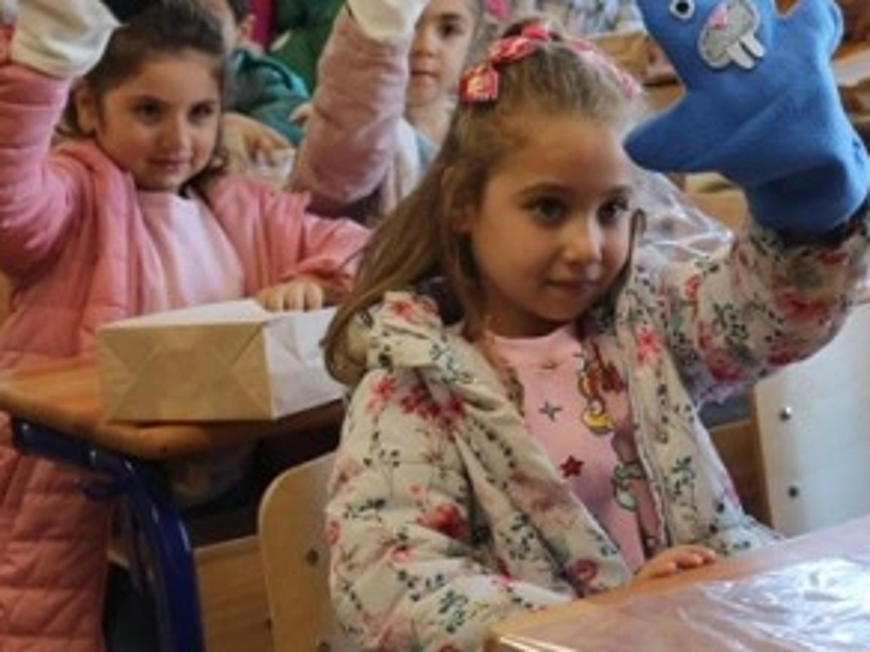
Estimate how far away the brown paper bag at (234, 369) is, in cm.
202.7
